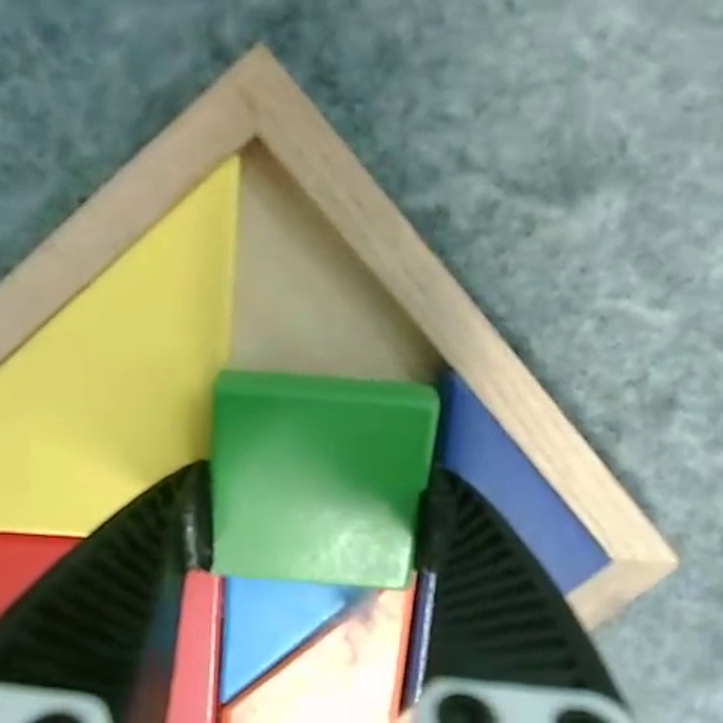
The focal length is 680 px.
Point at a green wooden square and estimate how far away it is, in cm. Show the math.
Pixel: (321, 460)
Endpoints: (213, 473), (425, 486)
Size in pixels = √((425 - 213)² + (486 - 473)²) = 212 px
Physical size ≈ 3.6 cm
Distance from the camera = focal length · physical size / size in pixels = 680 · 3.6 / 212 = 11.5 cm
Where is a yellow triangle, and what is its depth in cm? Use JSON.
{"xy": [101, 407], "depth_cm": 11.8}
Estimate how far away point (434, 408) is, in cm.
11.2
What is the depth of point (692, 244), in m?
0.122
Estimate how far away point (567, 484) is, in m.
0.124
